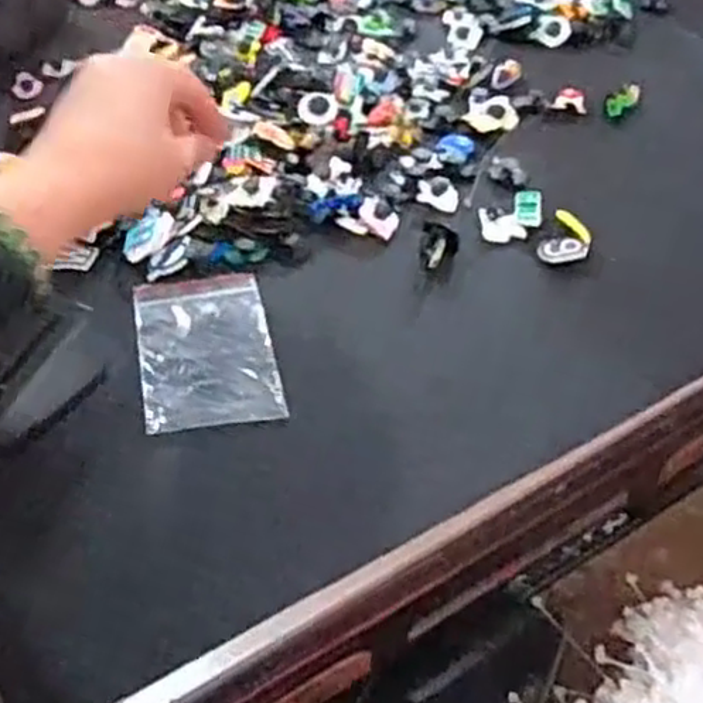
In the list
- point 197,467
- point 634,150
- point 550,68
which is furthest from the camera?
point 550,68

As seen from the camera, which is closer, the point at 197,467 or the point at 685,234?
the point at 197,467

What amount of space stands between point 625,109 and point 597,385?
0.240 m

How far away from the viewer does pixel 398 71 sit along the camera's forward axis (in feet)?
2.196

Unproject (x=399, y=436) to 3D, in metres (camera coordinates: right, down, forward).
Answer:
(0.022, 0.041, 0.465)

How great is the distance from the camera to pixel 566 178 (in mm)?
590

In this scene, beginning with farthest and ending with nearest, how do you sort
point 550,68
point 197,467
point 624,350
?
point 550,68 > point 624,350 > point 197,467

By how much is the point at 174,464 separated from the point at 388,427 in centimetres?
10.7

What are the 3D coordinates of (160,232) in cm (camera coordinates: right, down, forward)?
(-11.5, -7.1, 54.7)

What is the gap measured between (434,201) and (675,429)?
0.187 meters

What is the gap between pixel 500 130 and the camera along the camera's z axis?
24.84 inches

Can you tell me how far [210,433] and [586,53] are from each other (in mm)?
421

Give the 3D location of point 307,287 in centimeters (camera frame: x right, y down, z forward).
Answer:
(-2.6, -3.6, 52.8)

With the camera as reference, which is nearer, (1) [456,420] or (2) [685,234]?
(1) [456,420]

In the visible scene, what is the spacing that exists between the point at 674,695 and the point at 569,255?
0.761 ft

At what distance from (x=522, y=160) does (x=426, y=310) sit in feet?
0.474

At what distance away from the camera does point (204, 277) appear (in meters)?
0.532

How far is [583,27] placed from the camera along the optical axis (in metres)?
0.720

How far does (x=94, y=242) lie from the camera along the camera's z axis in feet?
1.769

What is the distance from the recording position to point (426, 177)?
0.591 metres

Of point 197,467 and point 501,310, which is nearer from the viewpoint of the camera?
point 197,467

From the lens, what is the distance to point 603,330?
515mm

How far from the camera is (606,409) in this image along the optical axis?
0.482 metres
